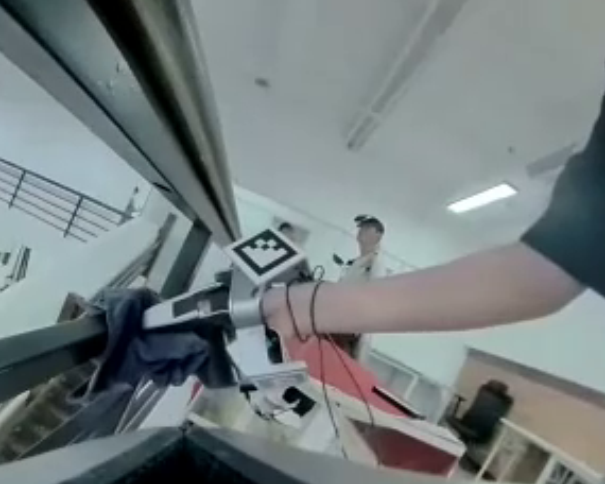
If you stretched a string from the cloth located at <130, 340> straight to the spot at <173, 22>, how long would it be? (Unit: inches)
Roughly 11.9 inches in a straight line.

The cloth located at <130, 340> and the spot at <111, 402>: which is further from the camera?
I think the spot at <111, 402>.

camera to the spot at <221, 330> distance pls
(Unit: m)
Estimated at 0.325 meters.

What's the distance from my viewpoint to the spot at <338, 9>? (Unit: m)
I'd estimate 3.183 meters.

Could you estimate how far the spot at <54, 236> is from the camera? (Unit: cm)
Looks like 473.7 centimeters.

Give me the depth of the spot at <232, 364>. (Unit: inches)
Close to 12.4 inches.

